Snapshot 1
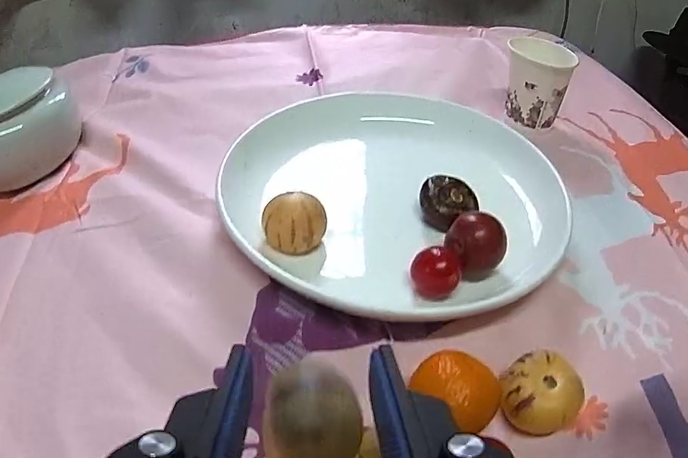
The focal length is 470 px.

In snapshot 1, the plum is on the right.
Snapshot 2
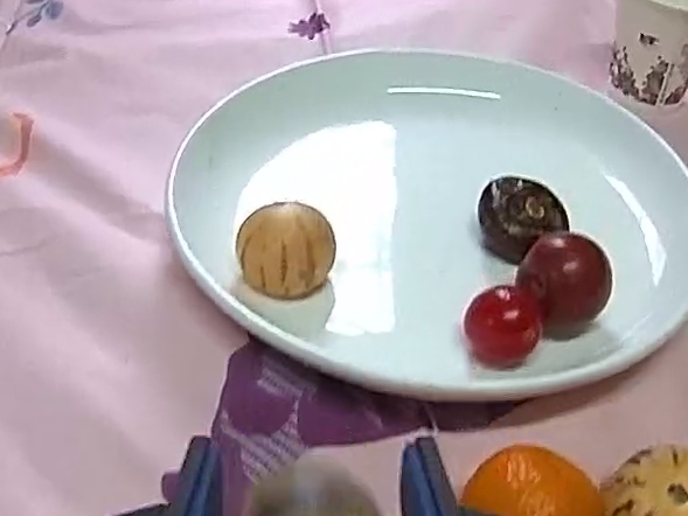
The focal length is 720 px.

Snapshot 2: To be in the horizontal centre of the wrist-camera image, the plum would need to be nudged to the left.
